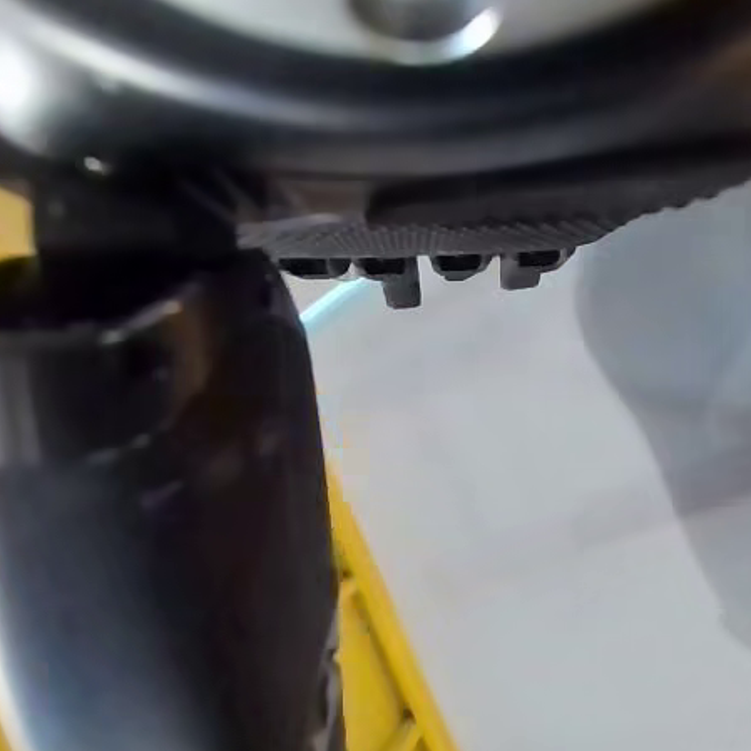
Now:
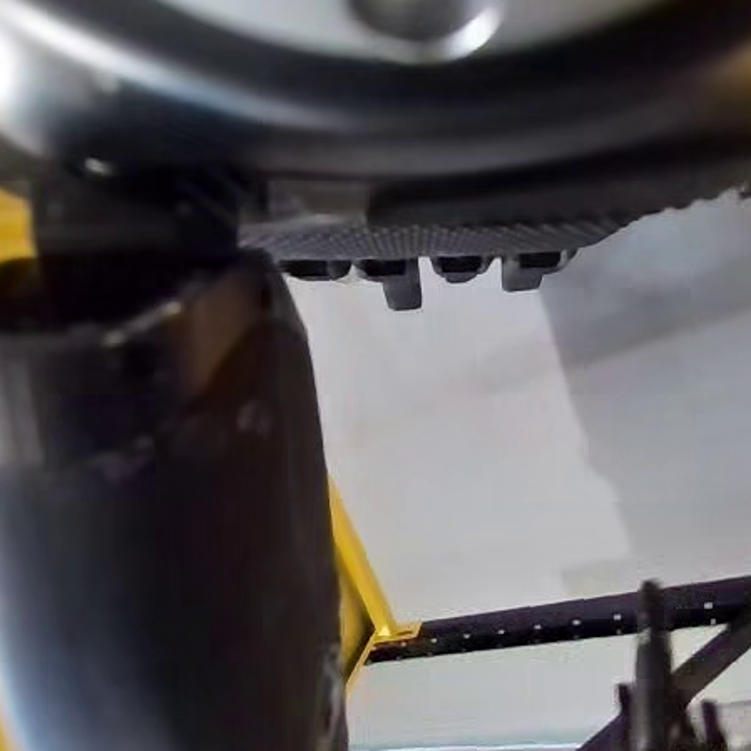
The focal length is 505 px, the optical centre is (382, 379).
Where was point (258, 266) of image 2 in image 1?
on the gripper
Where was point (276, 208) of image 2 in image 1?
on the gripper
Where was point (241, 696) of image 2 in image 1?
on the gripper
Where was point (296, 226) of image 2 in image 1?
on the gripper
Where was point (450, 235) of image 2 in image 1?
on the gripper
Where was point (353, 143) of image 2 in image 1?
on the gripper
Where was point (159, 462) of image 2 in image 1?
on the gripper
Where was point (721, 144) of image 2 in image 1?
on the gripper
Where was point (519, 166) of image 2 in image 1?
on the gripper
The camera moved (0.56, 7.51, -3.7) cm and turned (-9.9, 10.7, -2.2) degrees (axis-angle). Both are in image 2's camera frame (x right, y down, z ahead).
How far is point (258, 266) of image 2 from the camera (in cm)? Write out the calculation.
Match in image 1: it moves with the camera, so can't triangulate
Depth by eye ≈ 6.0 cm
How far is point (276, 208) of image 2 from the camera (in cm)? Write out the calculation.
Match in image 1: it moves with the camera, so can't triangulate
Depth by eye ≈ 6.6 cm
